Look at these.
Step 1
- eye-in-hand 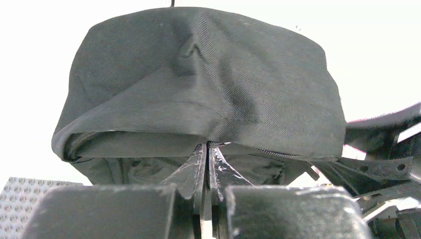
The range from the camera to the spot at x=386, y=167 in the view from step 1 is 0.199 metres.
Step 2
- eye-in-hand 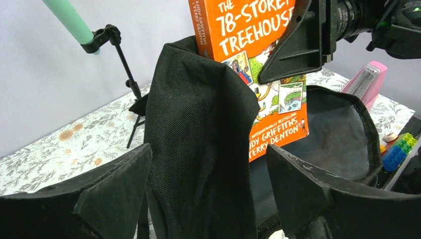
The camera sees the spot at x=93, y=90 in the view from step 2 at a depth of 0.670 metres.
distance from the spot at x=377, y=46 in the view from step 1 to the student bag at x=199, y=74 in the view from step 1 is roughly 0.845 metres
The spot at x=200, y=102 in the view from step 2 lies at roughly 0.183 metres from the camera.
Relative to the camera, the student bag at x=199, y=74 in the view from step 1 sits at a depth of 0.144 metres.
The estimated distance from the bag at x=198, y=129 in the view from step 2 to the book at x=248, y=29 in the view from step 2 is 0.120 metres.
